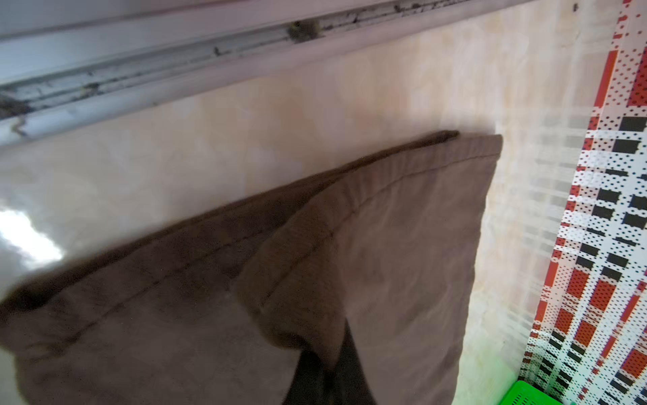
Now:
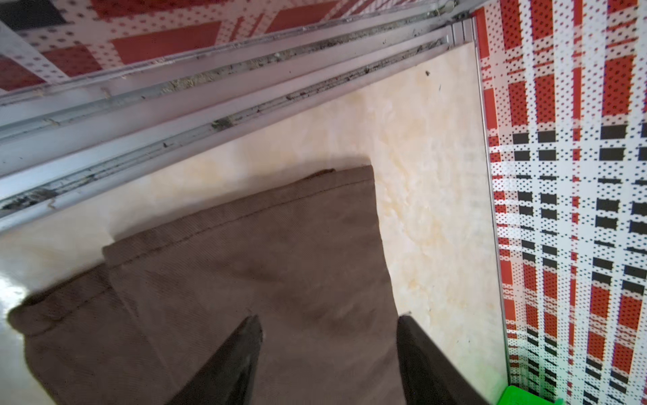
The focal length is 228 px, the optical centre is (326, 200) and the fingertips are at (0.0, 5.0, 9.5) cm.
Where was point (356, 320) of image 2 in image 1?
[436, 322]
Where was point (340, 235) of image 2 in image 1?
[448, 222]
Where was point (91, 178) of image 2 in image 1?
[93, 90]
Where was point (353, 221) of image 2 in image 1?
[463, 206]
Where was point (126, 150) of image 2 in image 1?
[154, 45]
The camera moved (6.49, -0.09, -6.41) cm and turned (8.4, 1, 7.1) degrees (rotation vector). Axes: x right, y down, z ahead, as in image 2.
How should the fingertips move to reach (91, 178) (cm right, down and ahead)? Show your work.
In image 1: (93, 90)
Lens distortion: small, but non-square pixels can throw off triangulation
Depth: about 14.5 cm
Right of the camera: about -15.1 cm
Down from the camera: about -1.3 cm
Offset = (right, down, depth) - fingertips = (-15.1, -1.3, 14.5) - (0.0, 5.0, 9.5) = (-15.1, -6.3, 5.0) cm
Between the fingers? no
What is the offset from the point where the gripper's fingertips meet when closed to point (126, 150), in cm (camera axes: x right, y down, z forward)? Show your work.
In image 1: (154, 45)
Lens distortion: small
Without the rotation = (154, 45) rotated by (-8.4, -1, -7.1) degrees = (146, 108)
Parallax in y = 108 - 150 = -42 px
Pixels from centre = 108 - 200 = -92 px
Depth = (focal length * move down - pixels from centre * move ahead) / parallax = (228 * (-0.09) - (-92) * (-6.41)) / (-42) = (-20.52 - 589.72) / (-42) = -610.24 / (-42) = 14.5 cm
Right of the camera: about -12.8 cm
Down from the camera: about -3.0 cm
Offset = (right, down, depth) - fingertips = (-12.8, -3.0, 14.5) - (0.0, 5.0, 9.5) = (-12.8, -8.0, 5.0) cm
Between the fingers? no
